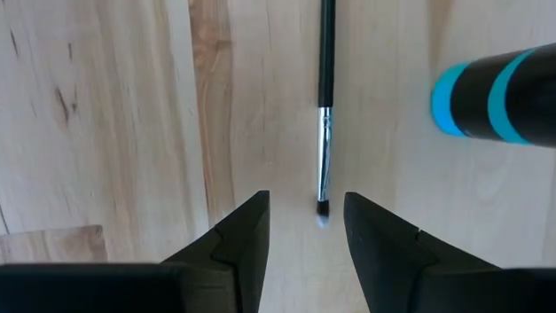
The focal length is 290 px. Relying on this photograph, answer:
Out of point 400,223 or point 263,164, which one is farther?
point 263,164

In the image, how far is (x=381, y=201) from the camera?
136 mm

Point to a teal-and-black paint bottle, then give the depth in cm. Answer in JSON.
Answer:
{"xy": [497, 103], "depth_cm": 9.8}

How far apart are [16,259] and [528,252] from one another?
0.248 meters

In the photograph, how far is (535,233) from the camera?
0.153 metres

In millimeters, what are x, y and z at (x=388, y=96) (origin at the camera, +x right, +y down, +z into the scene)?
(50, -27, 129)

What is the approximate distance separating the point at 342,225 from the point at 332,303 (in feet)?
0.135

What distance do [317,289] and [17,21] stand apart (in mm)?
164

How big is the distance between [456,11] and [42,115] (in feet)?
0.583

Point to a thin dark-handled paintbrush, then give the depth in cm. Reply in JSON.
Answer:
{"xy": [325, 103], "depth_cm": 12.2}

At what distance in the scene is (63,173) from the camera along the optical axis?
114mm

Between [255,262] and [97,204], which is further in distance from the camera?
[97,204]

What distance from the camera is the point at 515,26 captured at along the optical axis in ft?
0.433

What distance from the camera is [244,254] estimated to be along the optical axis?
0.066 m

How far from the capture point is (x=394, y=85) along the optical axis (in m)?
0.128

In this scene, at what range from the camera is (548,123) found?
84 millimetres

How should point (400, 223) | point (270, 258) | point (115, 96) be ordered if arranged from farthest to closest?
point (270, 258)
point (115, 96)
point (400, 223)

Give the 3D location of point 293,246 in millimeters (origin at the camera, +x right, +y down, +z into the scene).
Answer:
(7, 42, 133)

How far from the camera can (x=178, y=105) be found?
11.7 centimetres
